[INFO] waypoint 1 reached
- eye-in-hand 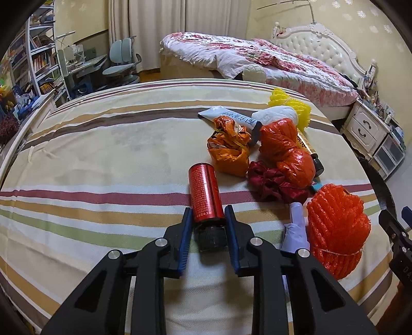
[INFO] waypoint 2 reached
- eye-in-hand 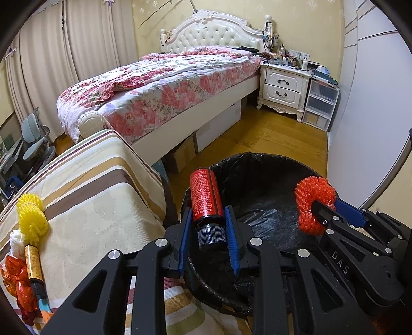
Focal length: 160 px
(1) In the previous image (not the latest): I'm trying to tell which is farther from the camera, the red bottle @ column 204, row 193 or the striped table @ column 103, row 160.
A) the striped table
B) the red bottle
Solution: A)
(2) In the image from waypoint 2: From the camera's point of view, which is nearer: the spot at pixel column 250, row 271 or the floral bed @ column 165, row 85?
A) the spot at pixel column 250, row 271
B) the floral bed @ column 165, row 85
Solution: A)
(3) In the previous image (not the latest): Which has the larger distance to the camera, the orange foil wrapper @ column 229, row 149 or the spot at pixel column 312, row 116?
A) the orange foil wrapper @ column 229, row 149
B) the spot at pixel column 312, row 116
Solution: B)
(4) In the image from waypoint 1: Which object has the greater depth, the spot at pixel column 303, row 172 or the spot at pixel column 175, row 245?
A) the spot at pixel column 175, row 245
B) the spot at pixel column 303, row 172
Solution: B)
